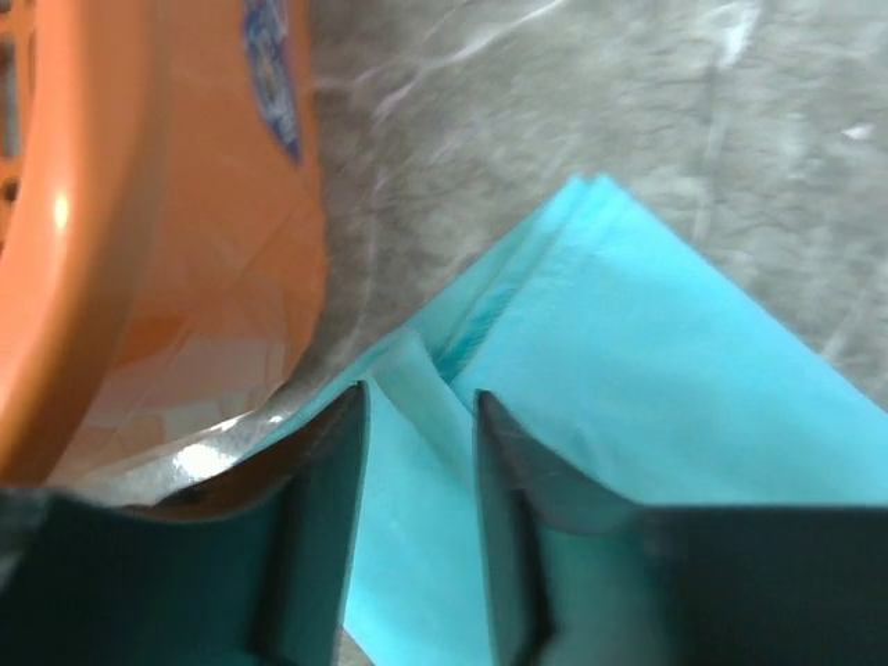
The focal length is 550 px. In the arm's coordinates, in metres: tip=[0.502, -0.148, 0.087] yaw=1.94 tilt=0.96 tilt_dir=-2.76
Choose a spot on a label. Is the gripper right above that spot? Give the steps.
Label: pixel (267, 24)
Where the gripper would land: (430, 394)
Offset right in the picture: about -0.054 m
Offset up in the picture: about 0.122 m
Picture right, in the arm's axes = (cos(yaw), sin(yaw)) = (cos(1.94), sin(1.94)) = (-0.361, 0.933)
Picture up, in the arm's axes = (-sin(yaw), cos(yaw)) = (-0.933, -0.361)
Move = offset right * picture right + offset up * picture up = -0.054 * (-0.361, 0.933) + 0.122 * (-0.933, -0.361) = (-0.094, -0.094) m
New position = tip + move = (0.502, -0.148) + (-0.094, -0.094) = (0.408, -0.242) m
Distance to move = sqrt((-0.094)^2 + (-0.094)^2) = 0.133 m
Lined up (within 0.02 m)? 0.133 >= 0.02, so no
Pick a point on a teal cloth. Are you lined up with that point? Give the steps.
Teal cloth: pixel (630, 357)
Where the gripper would land: (430, 394)
Offset right in the picture: about 0.079 m
Offset up in the picture: about 0.016 m
Picture right, in the arm's axes = (cos(yaw), sin(yaw)) = (cos(1.94), sin(1.94)) = (-0.361, 0.933)
Picture up, in the arm's axes = (-sin(yaw), cos(yaw)) = (-0.933, -0.361)
Move = offset right * picture right + offset up * picture up = 0.079 * (-0.361, 0.933) + 0.016 * (-0.933, -0.361) = (-0.043, 0.068) m
New position = tip + move = (0.502, -0.148) + (-0.043, 0.068) = (0.459, -0.080) m
Distance to move = sqrt((-0.043)^2 + 0.068^2) = 0.080 m
Lined up (within 0.02 m)? 0.080 >= 0.02, so no
